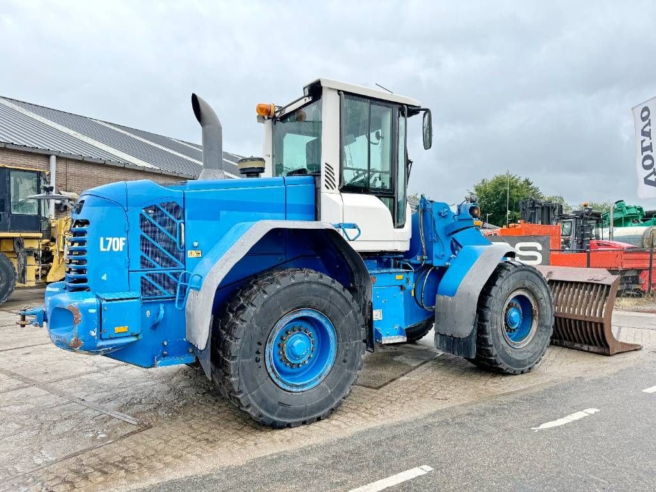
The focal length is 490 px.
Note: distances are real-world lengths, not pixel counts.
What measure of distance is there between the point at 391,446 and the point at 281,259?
70.7 inches

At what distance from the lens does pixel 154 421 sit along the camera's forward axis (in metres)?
4.08

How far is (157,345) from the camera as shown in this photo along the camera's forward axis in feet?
12.4

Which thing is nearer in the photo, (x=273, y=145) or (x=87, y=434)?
(x=87, y=434)

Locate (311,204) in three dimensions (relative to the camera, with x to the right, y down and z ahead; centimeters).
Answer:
(-15, -39, 453)

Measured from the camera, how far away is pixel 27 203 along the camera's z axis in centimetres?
1175

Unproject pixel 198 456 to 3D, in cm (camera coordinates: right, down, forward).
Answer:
(-90, 147, 342)

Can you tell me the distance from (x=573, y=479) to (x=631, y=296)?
11328mm

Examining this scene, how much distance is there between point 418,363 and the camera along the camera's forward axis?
5.98 metres

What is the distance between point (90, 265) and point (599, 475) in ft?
12.2

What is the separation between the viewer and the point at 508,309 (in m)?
5.51

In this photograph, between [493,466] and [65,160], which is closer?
[493,466]

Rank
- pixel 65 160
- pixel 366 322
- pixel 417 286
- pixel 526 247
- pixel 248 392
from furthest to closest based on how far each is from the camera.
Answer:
pixel 65 160 > pixel 526 247 > pixel 417 286 > pixel 366 322 > pixel 248 392

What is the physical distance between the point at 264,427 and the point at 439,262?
2670 millimetres

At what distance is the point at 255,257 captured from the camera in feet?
13.9

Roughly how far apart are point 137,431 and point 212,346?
90 cm

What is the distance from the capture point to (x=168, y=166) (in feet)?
65.7

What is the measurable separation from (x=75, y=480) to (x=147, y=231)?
1730 millimetres

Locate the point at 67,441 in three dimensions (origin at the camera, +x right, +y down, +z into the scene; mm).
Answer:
(-1963, 1471, 3699)

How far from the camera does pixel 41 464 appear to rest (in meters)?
3.31

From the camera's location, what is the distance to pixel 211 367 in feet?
12.8

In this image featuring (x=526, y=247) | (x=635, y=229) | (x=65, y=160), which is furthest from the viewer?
(x=635, y=229)

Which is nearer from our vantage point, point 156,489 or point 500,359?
point 156,489
